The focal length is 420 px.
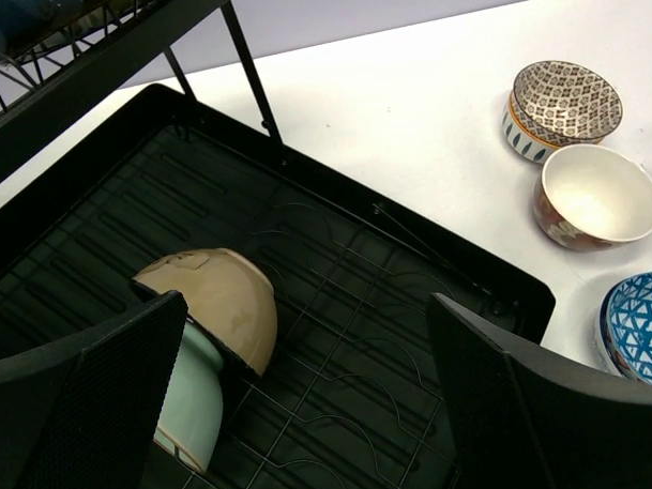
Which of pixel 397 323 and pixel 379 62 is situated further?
pixel 379 62

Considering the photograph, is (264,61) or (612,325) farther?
(264,61)

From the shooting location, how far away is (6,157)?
0.501 ft

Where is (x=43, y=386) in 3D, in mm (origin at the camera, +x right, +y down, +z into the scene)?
(-51, 26, 74)

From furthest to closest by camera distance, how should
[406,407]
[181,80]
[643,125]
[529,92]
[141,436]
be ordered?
[643,125], [529,92], [181,80], [406,407], [141,436]

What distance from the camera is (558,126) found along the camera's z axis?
0.507m

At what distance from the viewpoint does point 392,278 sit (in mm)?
395

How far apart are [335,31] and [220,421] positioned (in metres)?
0.518

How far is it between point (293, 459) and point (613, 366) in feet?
0.884

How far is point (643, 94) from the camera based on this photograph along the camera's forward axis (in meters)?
0.564

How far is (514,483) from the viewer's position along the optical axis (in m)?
0.082

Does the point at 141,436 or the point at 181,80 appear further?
the point at 181,80

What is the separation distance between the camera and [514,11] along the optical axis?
63.9 cm

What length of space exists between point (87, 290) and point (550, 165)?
1.539 ft

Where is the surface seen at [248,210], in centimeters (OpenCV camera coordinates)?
(-7.8, -3.5, 42.6)

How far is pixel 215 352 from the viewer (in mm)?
259

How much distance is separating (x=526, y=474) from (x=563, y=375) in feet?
0.065

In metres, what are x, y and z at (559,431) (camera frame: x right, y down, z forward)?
(0.037, 0.030, 0.066)

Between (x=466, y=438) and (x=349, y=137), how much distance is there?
0.441 metres

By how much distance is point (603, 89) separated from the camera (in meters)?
0.472

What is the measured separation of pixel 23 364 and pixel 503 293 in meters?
0.354

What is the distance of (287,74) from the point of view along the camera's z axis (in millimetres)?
556

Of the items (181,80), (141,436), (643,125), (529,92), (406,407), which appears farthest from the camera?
(643,125)
